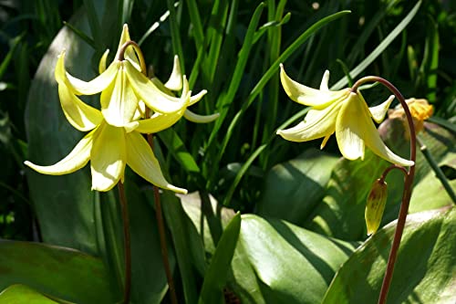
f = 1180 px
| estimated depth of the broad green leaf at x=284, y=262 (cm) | 63.5 |
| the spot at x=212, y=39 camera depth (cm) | 71.8 |
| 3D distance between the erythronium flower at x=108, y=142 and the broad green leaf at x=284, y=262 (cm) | 15.5 |
